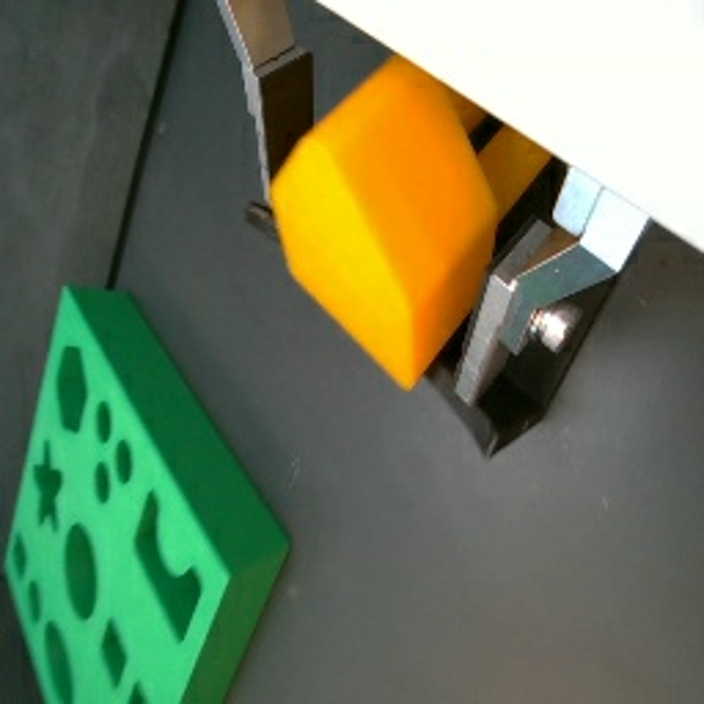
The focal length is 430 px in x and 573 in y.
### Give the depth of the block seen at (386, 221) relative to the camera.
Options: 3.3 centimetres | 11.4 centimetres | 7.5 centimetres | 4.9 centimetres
11.4 centimetres

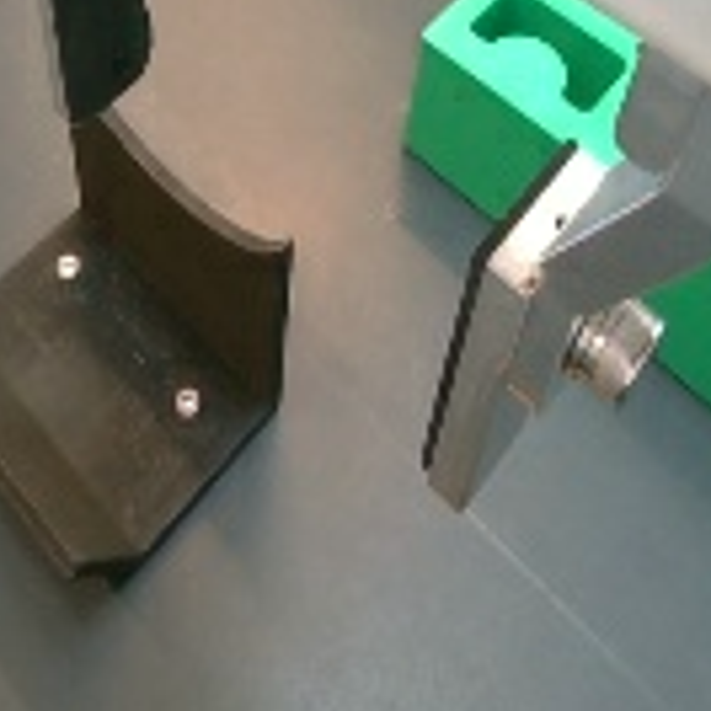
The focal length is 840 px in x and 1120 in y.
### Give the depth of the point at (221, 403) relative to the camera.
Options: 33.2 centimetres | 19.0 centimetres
33.2 centimetres

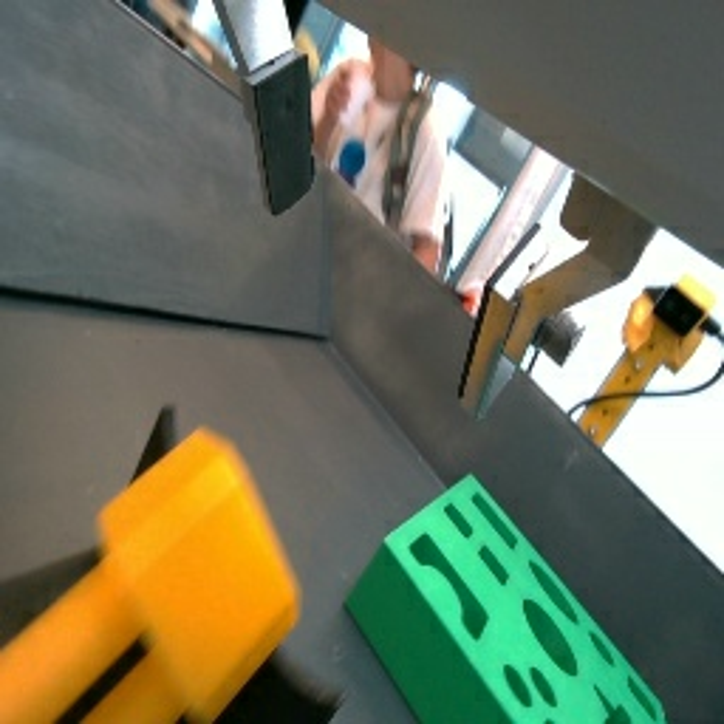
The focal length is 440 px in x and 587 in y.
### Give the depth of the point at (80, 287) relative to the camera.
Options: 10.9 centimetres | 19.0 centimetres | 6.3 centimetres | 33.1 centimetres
33.1 centimetres

